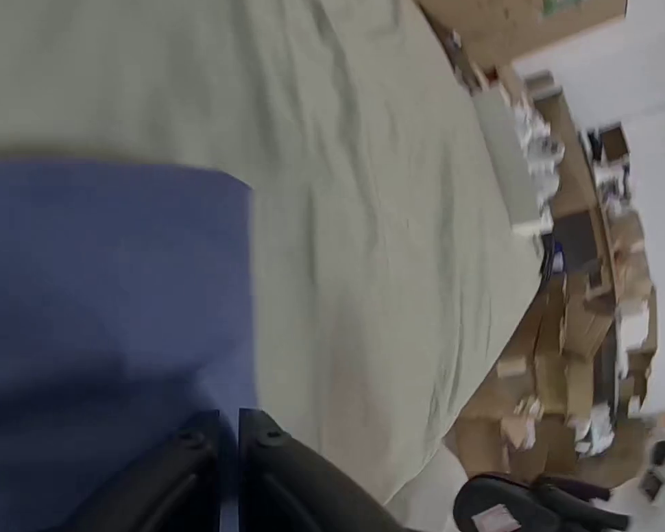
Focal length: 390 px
**Question:** I'd like to know the distance between point (106,468) and point (62,31). Report lengths in cm. Tell me briefly.
**Answer:** Best guess: 16.6 centimetres.

**Question:** Report the depth value at point (106,468). Report lengths in cm. Answer in a sentence.
**Answer:** Point (106,468) sits about 9.7 centimetres away.

**Question:** How far is point (210,393) located from point (533,282) (cm)? Tell me briefly.
**Answer:** roughly 81.3 centimetres

**Question:** How much further away from here is point (138,23) than point (62,31) (cm)? Tell me briefly.
**Answer:** 3.0 centimetres farther.

**Question:** Would you say point (533,282) lies more than 50 centimetres from where the camera is? True or false?
**Answer:** True

**Question:** By how much does the camera's distance to point (424,16) exceed its distance to point (210,393) (cm)? Answer in a sentence.
**Answer:** My estimate is 47.9 centimetres.

**Question:** How far are point (138,23) and point (144,149) from each other (cm)? Answer in a sentence.
**Answer:** The distance is about 6.8 centimetres.

**Question:** What depth would a depth sensor at the camera report for point (144,149) (cm)? Tell me briefly.
**Answer:** About 13.5 centimetres.

